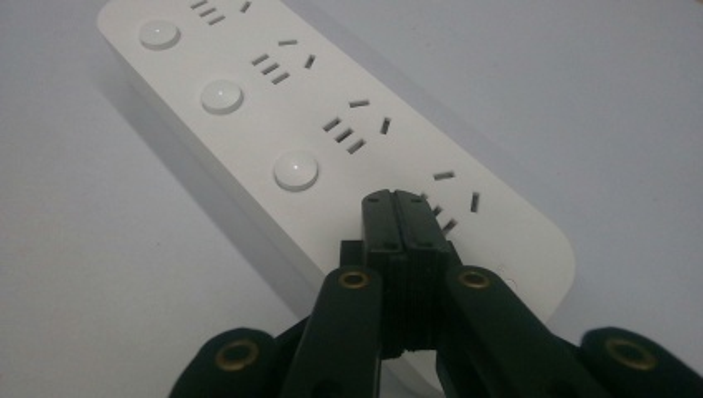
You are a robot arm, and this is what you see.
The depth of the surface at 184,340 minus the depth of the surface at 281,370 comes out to 6.2cm.
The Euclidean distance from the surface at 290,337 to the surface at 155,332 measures 8.0cm.
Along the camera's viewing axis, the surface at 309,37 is 14.3cm out.
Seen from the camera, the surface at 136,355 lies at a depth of 12.0cm.
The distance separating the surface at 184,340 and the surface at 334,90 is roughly 10.2cm.
